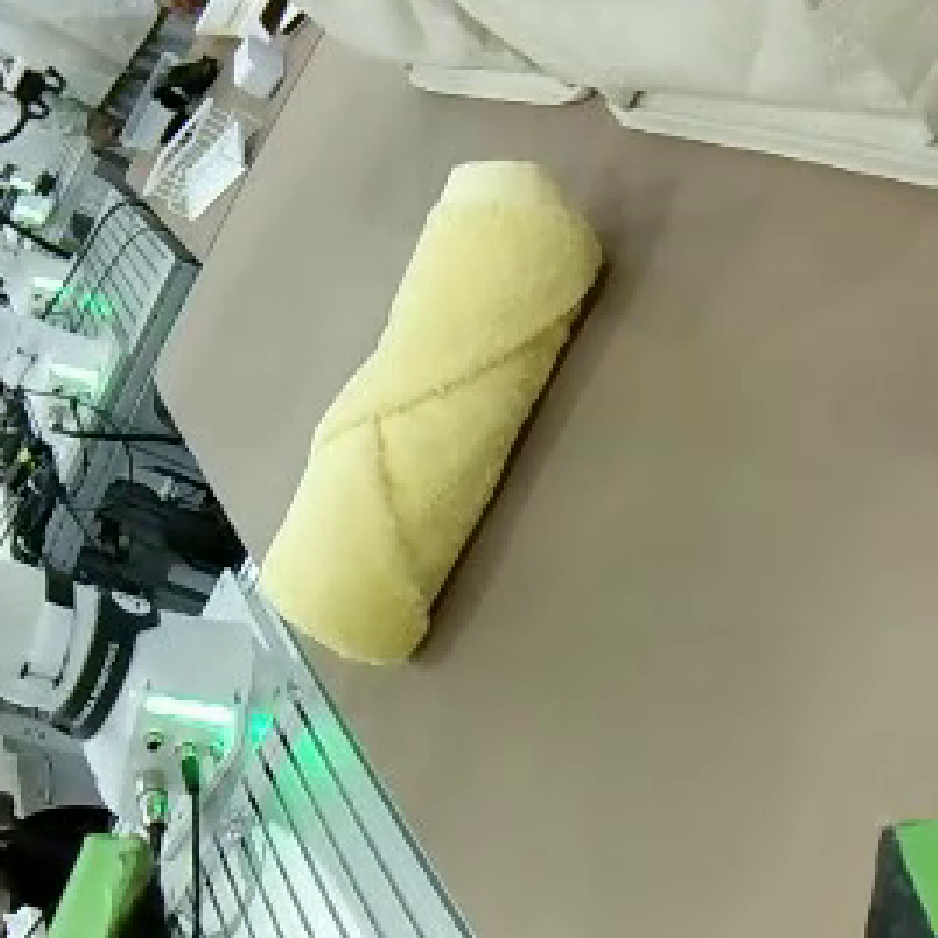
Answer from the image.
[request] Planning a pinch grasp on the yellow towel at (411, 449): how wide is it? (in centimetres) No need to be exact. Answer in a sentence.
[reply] To grasp the yellow towel at (411, 449), the gripper must open about 7 cm.
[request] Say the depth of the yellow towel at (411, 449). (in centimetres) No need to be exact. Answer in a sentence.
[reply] Looking through the camera, the yellow towel at (411, 449) is about 53 cm away.
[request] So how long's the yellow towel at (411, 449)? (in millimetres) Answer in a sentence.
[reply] The estimate for the length of the yellow towel at (411, 449) is 217 mm.
